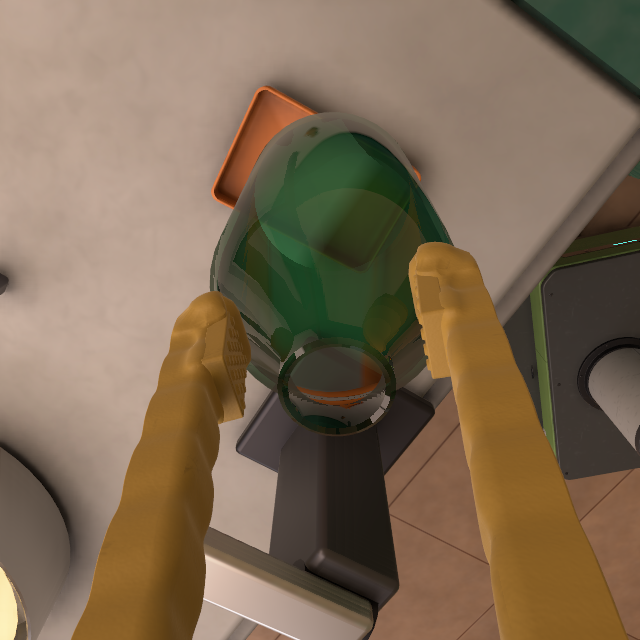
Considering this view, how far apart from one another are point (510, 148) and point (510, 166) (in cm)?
1.8

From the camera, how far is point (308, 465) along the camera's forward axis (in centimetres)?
58.5

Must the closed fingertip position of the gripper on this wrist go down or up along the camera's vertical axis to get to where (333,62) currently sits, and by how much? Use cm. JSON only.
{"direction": "up", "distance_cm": 24.4}

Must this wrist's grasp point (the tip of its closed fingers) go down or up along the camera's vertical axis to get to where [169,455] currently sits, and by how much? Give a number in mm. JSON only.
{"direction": "down", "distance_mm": 28}

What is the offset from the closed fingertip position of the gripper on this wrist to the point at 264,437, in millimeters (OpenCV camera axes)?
(-69, 145, 535)

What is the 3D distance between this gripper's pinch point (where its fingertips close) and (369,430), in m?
0.509

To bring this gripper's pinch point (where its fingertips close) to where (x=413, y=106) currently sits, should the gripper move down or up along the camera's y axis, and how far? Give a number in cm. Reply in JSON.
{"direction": "up", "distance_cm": 20.8}

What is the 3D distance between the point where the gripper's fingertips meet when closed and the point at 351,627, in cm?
36.7

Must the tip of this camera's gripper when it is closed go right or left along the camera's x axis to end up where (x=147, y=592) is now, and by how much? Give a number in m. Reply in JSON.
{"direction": "left", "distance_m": 0.026}

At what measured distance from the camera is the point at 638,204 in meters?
1.469

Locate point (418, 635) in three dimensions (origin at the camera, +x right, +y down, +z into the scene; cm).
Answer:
(35.1, 112.4, 209.6)

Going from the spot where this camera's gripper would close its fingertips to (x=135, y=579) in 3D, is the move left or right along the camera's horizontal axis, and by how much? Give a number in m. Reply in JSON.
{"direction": "left", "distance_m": 0.028}

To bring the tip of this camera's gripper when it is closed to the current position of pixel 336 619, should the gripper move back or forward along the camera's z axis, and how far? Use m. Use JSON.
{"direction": "forward", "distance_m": 0.275}

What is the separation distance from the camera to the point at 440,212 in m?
0.622

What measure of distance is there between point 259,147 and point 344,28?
0.448 ft

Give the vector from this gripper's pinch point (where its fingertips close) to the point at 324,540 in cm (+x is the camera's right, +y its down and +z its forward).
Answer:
(0.1, 17.9, 29.7)

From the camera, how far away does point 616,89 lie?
575 millimetres

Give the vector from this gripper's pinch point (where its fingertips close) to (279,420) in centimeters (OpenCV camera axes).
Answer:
(-5.0, 12.2, 52.6)

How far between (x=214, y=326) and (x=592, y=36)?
0.546 metres

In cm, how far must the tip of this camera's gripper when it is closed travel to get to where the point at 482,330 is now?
6.0
